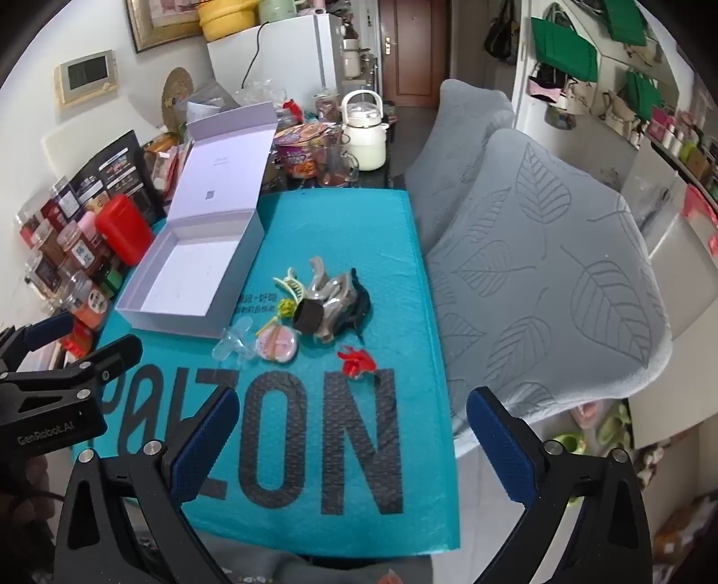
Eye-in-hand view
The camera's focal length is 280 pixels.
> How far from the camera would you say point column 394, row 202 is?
approx. 48.5 cm
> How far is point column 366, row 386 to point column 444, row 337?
approx. 22.7 cm
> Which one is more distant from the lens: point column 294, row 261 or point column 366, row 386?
point column 294, row 261
